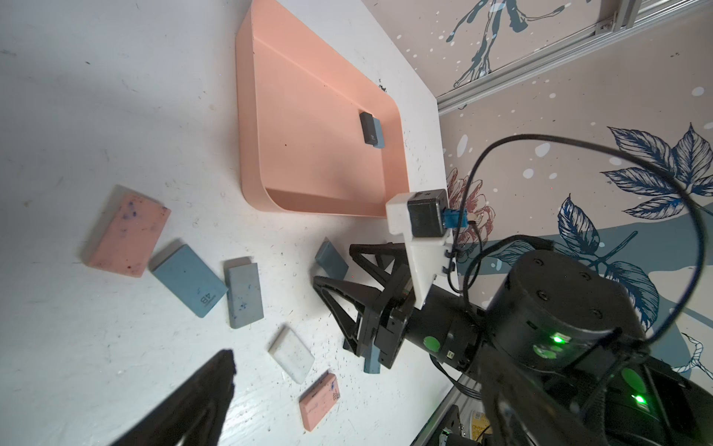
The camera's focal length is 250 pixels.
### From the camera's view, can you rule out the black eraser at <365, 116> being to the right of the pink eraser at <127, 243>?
No.

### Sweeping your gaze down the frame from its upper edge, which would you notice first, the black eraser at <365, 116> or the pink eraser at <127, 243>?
The black eraser.

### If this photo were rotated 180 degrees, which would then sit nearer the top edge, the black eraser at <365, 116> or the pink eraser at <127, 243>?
The pink eraser.

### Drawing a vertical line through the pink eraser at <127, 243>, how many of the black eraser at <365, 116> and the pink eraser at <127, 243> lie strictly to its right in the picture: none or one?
One.

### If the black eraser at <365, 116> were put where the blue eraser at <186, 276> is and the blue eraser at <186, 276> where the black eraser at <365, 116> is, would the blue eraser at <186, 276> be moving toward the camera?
No.

